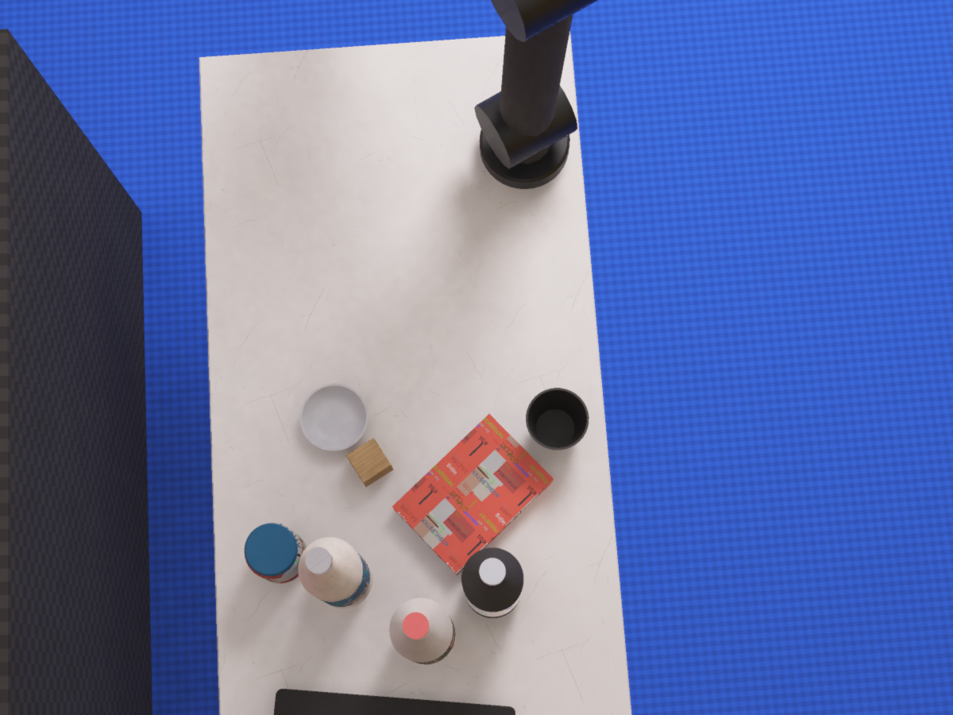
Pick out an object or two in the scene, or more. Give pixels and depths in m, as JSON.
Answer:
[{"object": "bottle", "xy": [492, 582], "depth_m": 1.705}, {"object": "book", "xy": [472, 493], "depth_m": 2.005}]

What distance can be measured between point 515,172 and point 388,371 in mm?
329

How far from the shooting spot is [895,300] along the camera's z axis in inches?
110.05

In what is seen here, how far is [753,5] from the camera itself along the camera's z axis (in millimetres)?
2929

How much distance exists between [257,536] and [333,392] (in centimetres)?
24.1

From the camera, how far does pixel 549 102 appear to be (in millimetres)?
1888

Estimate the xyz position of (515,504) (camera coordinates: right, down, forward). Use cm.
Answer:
(5.1, 19.6, 200.1)

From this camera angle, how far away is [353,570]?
1.81 m

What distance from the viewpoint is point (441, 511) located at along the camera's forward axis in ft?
6.56

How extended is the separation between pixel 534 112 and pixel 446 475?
49.5 centimetres

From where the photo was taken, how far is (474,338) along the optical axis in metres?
2.08

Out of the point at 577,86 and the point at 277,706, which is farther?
the point at 577,86

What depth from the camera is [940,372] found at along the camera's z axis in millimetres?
2764

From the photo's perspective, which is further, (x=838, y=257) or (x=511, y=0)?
(x=838, y=257)

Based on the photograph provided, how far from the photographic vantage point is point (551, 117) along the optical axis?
1971 millimetres

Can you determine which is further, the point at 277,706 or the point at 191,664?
the point at 191,664

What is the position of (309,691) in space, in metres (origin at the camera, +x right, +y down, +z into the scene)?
(-0.219, 0.438, 1.965)

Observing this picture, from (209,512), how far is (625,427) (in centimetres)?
77.4
